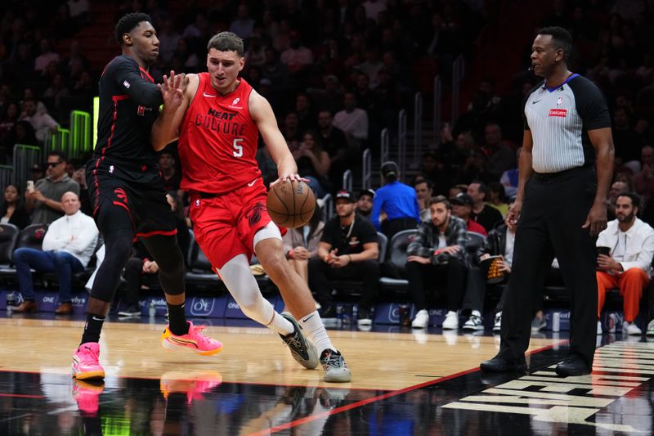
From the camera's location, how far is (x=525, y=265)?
5656mm

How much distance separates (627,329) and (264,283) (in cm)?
391

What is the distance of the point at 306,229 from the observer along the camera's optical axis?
439 inches

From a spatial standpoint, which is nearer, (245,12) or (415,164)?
(415,164)

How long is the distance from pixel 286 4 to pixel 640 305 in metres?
9.87

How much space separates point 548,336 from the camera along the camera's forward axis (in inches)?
345

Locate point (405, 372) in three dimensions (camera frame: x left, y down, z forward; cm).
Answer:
(-46, 90, 562)

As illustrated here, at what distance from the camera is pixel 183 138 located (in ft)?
18.3

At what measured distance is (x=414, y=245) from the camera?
10.3 m

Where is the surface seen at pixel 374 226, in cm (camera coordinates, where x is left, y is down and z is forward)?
(-55, 10, 1130)

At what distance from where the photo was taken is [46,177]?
1314cm

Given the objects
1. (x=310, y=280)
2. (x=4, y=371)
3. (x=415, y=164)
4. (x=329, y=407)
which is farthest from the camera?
(x=415, y=164)

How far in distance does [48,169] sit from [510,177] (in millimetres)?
5997

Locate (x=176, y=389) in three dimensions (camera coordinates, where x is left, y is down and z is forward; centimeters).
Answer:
(75, 85, 478)

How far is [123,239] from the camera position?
5.20 m

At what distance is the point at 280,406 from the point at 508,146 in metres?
9.46

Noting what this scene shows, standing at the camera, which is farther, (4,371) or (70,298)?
(70,298)

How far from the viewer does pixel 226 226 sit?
18.1 ft

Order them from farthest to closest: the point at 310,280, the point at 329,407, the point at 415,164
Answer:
1. the point at 415,164
2. the point at 310,280
3. the point at 329,407

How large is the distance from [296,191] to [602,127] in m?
1.77

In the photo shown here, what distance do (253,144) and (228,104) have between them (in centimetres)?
29

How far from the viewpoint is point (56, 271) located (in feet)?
37.4

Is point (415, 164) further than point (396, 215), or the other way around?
point (415, 164)
